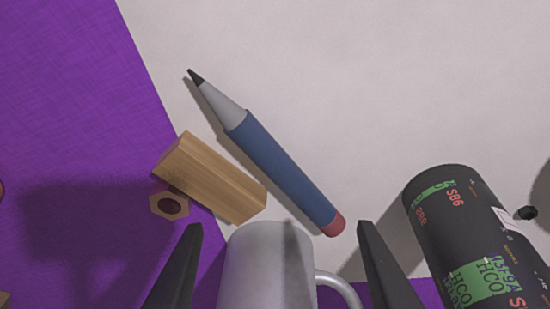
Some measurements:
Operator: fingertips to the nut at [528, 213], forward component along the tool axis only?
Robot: 50 millimetres
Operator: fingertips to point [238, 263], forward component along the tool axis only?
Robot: 29 millimetres
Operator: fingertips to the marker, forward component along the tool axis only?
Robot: 45 millimetres
